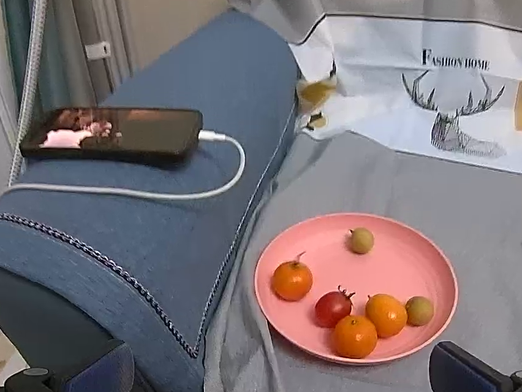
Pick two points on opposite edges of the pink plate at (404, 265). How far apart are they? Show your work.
Physical span ≈ 19.9 cm
Edge pixels: (255, 288), (457, 288)
Span in pixels = 457 − 255 = 202 px
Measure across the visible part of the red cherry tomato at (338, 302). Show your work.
Physical span ≈ 4.3 cm
Edge pixels: (315, 321), (352, 292)
Span in pixels = √((352 − 315)² + (321 − 292)²) = 47 px
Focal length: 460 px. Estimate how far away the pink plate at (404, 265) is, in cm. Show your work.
Distance = focal length × physical span / span in pixels = 460 × 19.9 / 202 = 45.3 cm
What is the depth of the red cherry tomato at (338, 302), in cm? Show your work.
Distance = focal length × physical span / span in pixels = 460 × 4.3 / 47 = 42.1 cm
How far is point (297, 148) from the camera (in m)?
0.663
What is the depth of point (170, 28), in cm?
101.7
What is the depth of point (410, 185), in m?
0.599
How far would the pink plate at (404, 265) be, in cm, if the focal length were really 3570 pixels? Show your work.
Distance = focal length × physical span / span in pixels = 3570 × 19.9 / 202 = 351.7 cm
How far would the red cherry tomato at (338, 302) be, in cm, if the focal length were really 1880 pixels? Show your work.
Distance = focal length × physical span / span in pixels = 1880 × 4.3 / 47 = 172.0 cm
